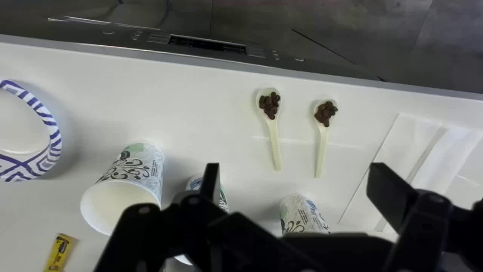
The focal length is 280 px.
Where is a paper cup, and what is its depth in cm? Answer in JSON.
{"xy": [128, 186], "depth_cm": 32.2}
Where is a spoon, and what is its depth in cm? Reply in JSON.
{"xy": [264, 91], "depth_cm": 37.8}
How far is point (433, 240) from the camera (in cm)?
8.5
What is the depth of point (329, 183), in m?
0.477
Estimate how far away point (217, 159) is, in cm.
43.2
